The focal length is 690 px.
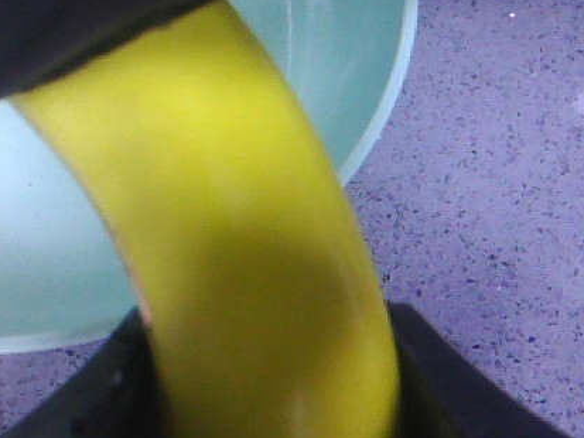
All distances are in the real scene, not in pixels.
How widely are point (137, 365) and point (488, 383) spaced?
0.04 metres

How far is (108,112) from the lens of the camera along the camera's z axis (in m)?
0.08

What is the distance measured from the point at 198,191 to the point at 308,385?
2.6 cm

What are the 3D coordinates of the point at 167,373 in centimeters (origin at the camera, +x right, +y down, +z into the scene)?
(-1.6, 2.0, 9.0)

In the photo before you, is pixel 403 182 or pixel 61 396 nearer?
pixel 61 396

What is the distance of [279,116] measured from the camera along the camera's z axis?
88mm

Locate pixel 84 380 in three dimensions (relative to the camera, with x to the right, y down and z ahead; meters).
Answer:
(-0.025, 0.020, 0.086)

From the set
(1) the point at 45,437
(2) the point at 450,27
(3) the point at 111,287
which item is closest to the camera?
(1) the point at 45,437

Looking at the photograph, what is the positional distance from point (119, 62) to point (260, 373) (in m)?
0.04

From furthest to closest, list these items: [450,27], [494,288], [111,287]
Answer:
[450,27], [494,288], [111,287]

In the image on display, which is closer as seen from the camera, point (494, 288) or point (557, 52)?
point (494, 288)

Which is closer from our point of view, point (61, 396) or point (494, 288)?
point (61, 396)

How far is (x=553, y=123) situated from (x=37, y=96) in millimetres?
241

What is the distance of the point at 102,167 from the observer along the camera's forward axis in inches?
3.32

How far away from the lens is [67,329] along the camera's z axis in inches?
6.04

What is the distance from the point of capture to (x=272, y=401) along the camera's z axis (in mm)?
83

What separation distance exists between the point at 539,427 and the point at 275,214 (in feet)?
0.12

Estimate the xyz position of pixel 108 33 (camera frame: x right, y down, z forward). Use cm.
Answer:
(-1.9, -1.9, 7.0)

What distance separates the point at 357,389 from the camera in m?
0.09

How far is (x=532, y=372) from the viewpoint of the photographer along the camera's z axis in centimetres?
24.9

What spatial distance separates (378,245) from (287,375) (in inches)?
7.03

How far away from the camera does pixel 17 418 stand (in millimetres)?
226

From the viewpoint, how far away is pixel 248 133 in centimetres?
8.4
